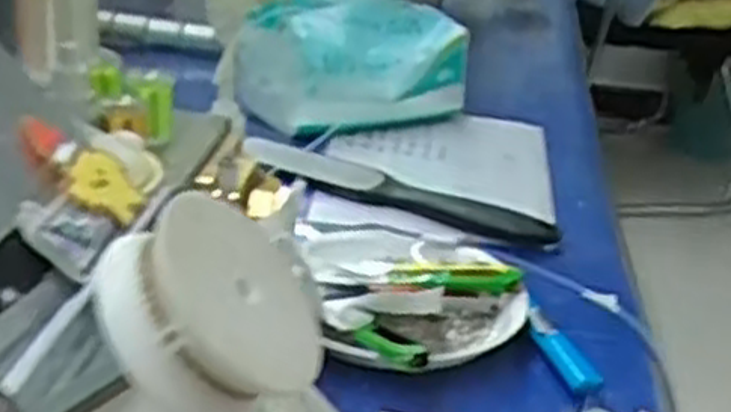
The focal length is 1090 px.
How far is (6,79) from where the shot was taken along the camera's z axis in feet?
1.29

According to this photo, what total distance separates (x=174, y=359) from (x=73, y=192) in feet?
0.53

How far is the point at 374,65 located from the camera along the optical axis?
31.02 inches

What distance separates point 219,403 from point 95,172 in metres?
0.18

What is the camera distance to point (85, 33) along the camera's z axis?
2.732 ft

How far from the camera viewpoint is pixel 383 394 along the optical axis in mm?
497

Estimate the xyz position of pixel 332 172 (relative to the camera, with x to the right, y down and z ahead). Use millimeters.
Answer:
(-22, -22, 713)

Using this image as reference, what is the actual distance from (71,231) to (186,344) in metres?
0.15

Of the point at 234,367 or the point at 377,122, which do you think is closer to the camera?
the point at 234,367

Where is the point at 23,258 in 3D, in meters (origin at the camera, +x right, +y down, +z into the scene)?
(-0.107, 0.017, 0.341)

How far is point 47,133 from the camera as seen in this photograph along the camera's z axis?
381mm

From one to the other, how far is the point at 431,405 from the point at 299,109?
0.34 meters

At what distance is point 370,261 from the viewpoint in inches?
23.16

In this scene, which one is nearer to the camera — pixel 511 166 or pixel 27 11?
pixel 511 166

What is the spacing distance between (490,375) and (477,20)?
0.68m

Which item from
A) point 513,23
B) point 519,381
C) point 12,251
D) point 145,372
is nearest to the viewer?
point 145,372

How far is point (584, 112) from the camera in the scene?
824 mm

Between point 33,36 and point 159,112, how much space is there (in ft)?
1.14

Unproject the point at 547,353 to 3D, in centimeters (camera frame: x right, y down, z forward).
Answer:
(8.9, 7.2, 53.3)

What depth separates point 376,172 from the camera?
714 mm

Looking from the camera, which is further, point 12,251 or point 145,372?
point 12,251

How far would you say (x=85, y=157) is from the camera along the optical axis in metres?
0.39

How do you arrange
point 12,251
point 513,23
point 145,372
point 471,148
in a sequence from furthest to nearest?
point 513,23 > point 471,148 > point 12,251 > point 145,372
